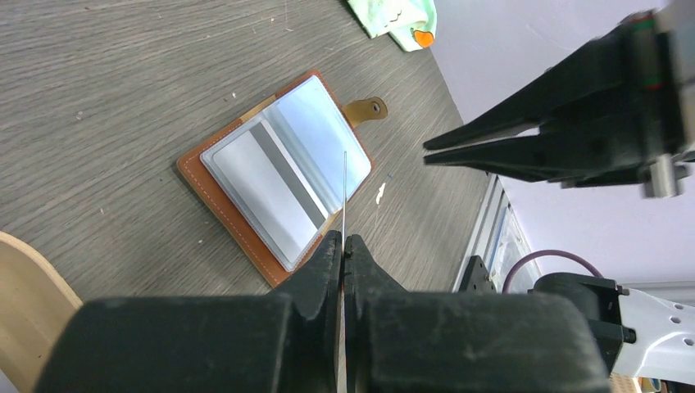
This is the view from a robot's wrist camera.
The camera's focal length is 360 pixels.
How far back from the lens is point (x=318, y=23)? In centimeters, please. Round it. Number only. 33
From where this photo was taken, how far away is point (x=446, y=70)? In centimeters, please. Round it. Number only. 55
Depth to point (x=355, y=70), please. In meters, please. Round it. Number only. 0.36
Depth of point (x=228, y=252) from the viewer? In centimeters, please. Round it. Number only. 21
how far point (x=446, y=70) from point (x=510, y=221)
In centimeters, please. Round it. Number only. 28
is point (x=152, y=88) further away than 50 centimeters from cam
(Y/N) N.
